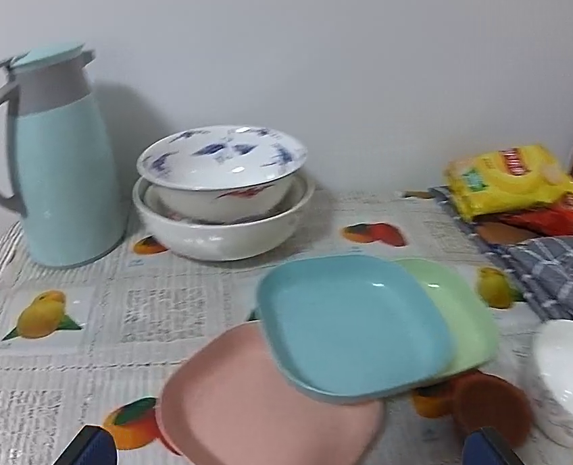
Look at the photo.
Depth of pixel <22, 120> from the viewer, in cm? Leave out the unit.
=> 34.2
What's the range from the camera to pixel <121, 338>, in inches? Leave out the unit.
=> 13.6
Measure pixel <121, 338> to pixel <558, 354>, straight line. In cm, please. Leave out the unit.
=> 40.2
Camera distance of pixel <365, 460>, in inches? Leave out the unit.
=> 10.3
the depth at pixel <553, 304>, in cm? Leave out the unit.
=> 38.4
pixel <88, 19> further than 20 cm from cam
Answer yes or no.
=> yes
